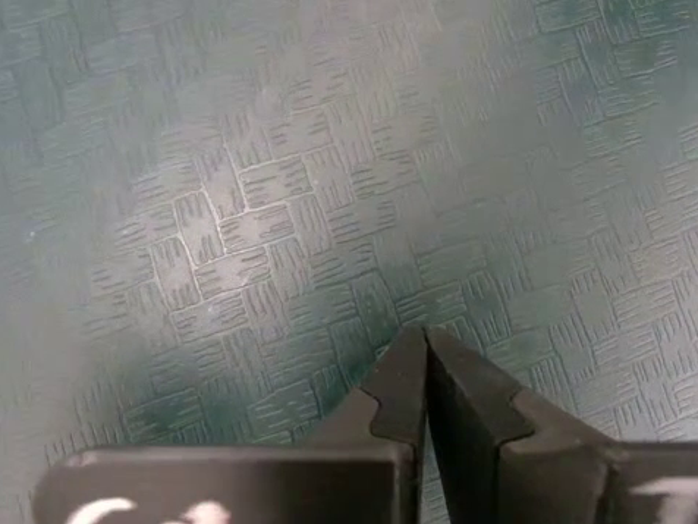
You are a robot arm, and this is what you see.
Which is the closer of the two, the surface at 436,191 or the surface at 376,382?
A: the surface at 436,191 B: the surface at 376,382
B
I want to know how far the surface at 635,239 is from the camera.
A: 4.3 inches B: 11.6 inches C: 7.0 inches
A
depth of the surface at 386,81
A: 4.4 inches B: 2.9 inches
A
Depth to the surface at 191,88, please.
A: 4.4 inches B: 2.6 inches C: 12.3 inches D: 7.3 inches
A
